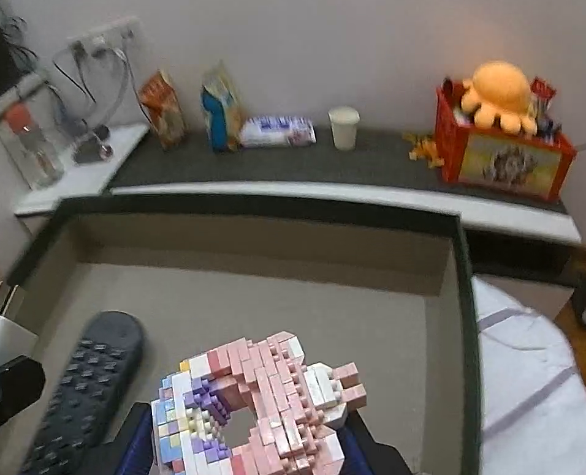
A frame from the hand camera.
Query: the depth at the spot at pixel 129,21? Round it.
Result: 0.85 meters from the camera.
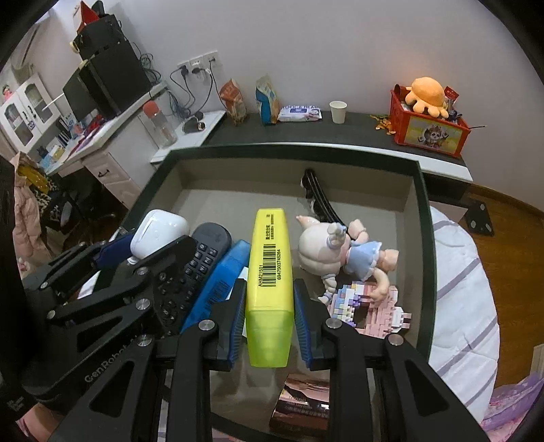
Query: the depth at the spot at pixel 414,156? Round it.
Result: 0.61 meters from the camera.
